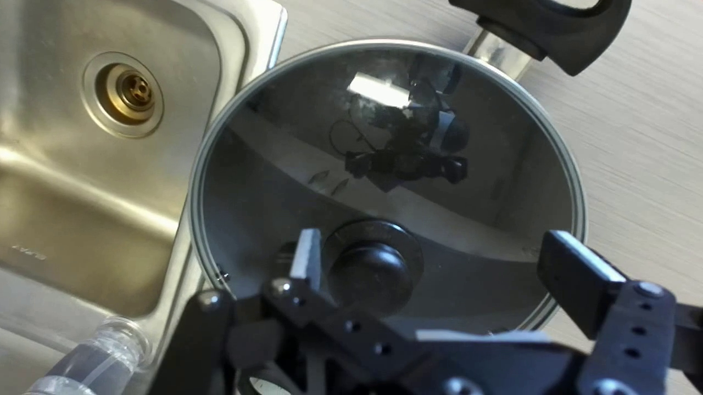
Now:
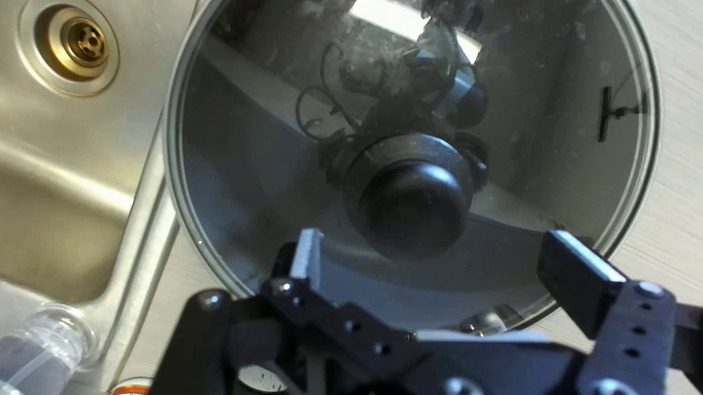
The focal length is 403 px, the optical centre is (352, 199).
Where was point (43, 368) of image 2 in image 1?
[109, 371]
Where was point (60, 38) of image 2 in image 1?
[115, 88]
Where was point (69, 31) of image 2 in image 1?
[123, 82]
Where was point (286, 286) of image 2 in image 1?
on the gripper
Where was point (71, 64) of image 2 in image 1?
[124, 109]
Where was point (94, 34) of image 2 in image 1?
[143, 82]
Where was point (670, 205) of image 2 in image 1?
[645, 243]
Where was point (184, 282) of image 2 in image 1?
hidden
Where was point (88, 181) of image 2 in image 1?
[141, 208]
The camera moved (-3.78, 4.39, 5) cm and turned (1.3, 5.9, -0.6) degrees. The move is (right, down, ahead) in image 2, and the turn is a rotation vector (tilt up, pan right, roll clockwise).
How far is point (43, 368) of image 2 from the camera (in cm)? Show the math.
In image 1: (109, 371)
Lens distortion: small
With the camera's turn undone = (109, 371) rotated by (-1.3, -5.9, 0.6) degrees = (43, 392)
Parallax in y = 392 − 368 = 24 px
Pixels from centre = 392 − 199 = 193 px
Depth = (focal length × move down − pixels from centre × move ahead) / parallax = (403 × 4.39 − 193 × 5) / 24 = (1769.17 − 965) / 24 = 804.17 / 24 = 33.5 cm
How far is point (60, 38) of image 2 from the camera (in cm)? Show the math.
In image 1: (115, 88)
Lens distortion: small
With the camera's turn undone = (115, 88) rotated by (-1.3, -5.9, 0.6) degrees = (58, 88)
Parallax in y = 88 − 38 = 50 px
Pixels from centre = 88 − 199 = -111 px
Depth = (focal length × move down − pixels from centre × move ahead) / parallax = (403 × 4.39 − (-111) × 5) / 50 = (1769.17 − (-555)) / 50 = 2324.17 / 50 = 46.5 cm
